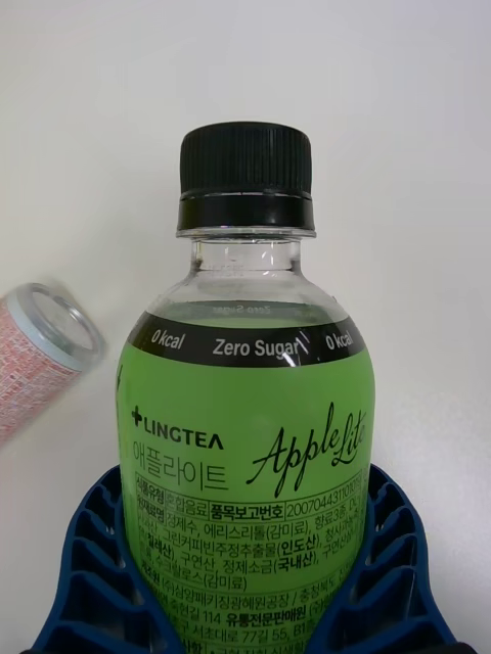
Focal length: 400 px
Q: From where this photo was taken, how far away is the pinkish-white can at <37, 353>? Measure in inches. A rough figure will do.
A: 7 in
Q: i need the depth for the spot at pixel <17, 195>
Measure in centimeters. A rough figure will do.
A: 25 cm
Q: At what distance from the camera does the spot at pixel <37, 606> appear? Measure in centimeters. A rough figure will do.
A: 21 cm
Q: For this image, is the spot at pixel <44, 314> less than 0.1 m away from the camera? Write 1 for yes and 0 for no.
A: 0
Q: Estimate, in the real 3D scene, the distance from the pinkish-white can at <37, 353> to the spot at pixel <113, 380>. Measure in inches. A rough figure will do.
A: 2 in
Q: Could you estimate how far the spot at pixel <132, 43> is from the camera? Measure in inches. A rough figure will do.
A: 10 in
